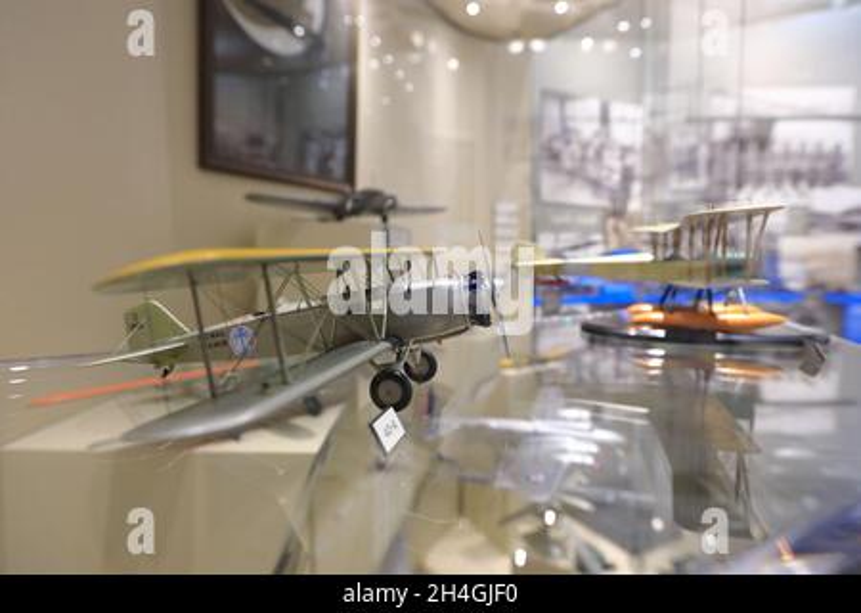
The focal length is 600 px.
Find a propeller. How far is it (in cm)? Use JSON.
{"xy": [494, 299], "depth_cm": 30.9}
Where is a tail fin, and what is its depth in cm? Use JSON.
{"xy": [152, 326], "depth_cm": 28.0}
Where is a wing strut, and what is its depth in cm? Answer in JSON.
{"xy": [201, 334], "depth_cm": 22.6}
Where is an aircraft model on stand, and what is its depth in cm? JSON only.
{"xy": [287, 334], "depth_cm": 28.8}
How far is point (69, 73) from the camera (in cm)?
29.1
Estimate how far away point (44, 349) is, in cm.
29.9
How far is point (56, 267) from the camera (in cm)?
29.0
